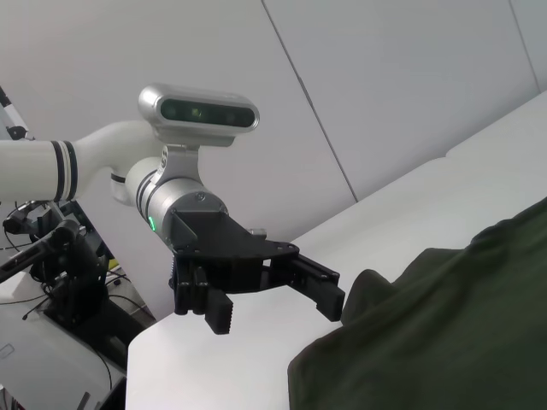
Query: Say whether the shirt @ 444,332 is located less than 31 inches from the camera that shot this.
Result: Yep.
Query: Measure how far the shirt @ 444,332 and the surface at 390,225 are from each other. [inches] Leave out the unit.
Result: 11.0
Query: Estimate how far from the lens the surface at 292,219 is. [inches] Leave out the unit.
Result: 34.6
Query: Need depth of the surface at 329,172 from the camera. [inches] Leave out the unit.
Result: 34.5
